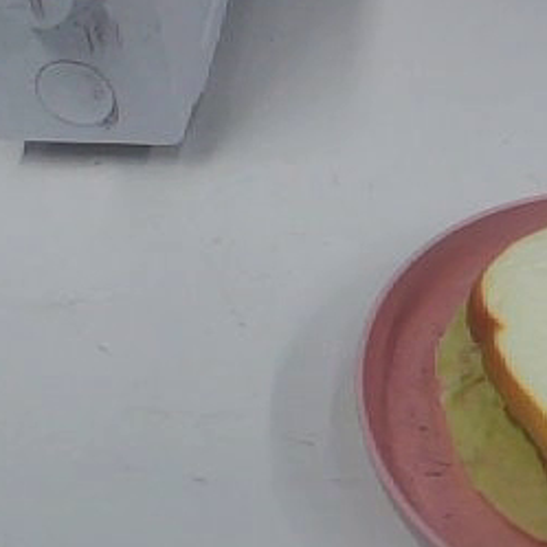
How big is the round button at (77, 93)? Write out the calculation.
Actual size ~ 3.5 cm
Edge pixels: (38, 93), (113, 93)
Size in the image = 113 - 38 = 75 px
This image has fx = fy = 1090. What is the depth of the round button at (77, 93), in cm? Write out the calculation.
Depth = focal length * actual size / size in the image = 1090 * 3.5 / 75 = 50.9 cm
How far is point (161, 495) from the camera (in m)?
0.42
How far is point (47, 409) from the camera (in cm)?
44.7
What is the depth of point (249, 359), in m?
0.46
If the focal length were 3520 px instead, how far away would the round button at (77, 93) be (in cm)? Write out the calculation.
Depth = focal length * actual size / size in the image = 3520 * 3.5 / 75 = 164.3 cm
